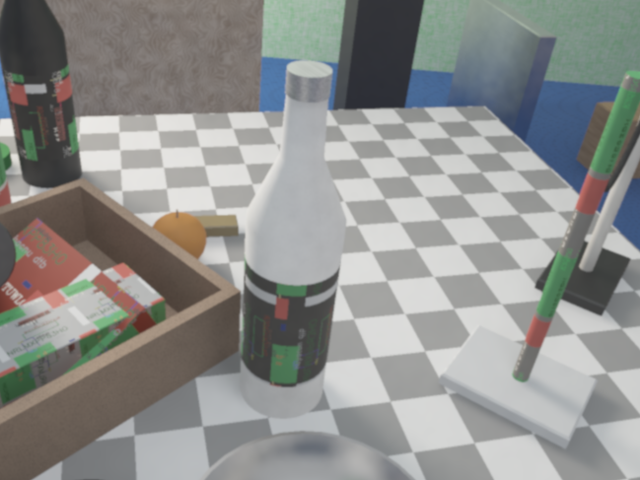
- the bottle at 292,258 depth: 48.2 centimetres.
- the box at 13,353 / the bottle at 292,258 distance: 23.8 centimetres.
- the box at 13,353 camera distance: 51.9 centimetres.
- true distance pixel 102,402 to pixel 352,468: 20.6 centimetres.
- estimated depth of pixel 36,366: 52.0 centimetres.
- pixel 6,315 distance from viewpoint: 55.2 centimetres.
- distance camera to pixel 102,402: 52.7 centimetres.
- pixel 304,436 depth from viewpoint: 51.9 centimetres.
